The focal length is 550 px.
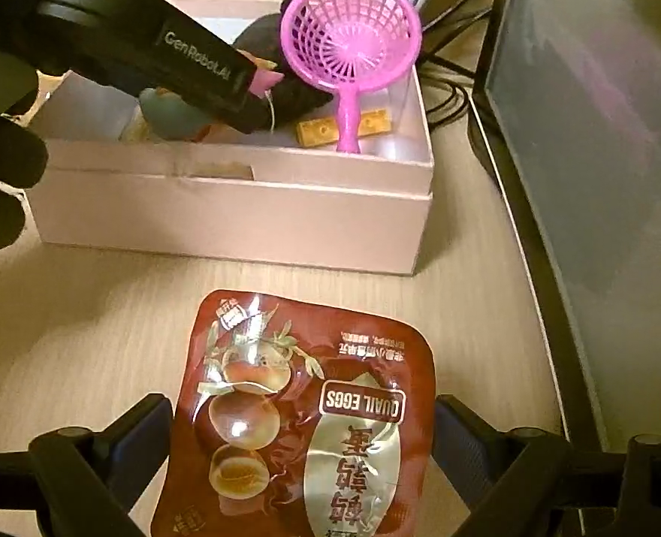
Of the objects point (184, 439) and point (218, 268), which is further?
point (218, 268)

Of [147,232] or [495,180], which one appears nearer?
[147,232]

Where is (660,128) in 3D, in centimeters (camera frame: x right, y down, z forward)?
(12.1, -5.1, 17.6)

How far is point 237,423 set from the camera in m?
0.120

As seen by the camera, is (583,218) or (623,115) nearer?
(623,115)

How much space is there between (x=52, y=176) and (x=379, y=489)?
8.37 inches

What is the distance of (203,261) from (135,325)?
51 millimetres

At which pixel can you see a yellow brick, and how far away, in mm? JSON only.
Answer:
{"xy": [317, 133], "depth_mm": 340}

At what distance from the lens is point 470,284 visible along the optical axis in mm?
285

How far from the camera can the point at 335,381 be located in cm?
12.4

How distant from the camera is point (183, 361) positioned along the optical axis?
9.23 inches

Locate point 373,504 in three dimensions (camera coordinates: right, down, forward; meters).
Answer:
(0.010, 0.051, 0.115)

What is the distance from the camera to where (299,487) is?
0.115 meters

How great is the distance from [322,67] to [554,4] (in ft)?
0.461

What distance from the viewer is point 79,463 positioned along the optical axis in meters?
0.080

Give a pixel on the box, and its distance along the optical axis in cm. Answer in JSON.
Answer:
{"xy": [231, 215], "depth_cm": 25.9}

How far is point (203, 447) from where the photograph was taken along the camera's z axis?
118 mm

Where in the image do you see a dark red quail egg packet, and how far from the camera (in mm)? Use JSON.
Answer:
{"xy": [299, 426], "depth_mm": 120}

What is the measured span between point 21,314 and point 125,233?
0.217ft

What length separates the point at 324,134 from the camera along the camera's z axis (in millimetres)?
339
